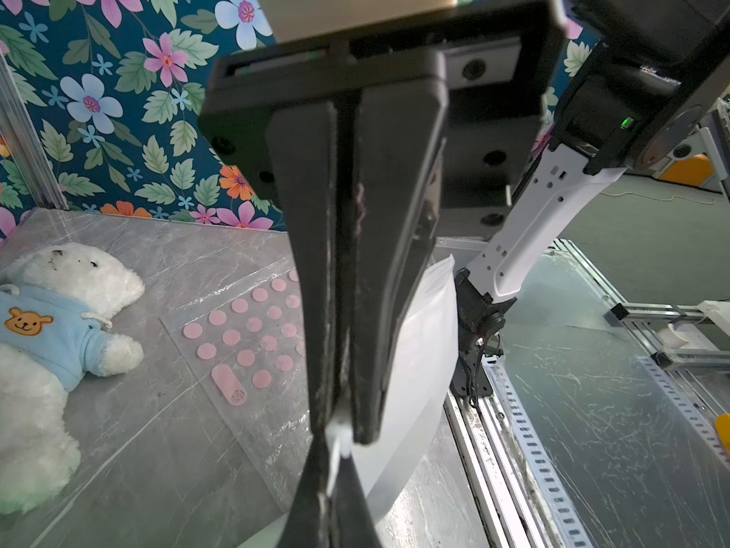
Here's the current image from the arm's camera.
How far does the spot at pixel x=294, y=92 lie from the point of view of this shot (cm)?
Somewhere near 7.7 cm.
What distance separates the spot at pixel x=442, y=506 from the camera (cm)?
I'd say 39.4 cm.
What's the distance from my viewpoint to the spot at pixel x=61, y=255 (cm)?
Roughly 34.2 cm.
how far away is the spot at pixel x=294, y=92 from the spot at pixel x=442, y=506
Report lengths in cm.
Just about 46.1 cm.
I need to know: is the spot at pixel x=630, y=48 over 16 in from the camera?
No.
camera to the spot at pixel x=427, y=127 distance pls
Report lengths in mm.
I'd estimate 71 mm.
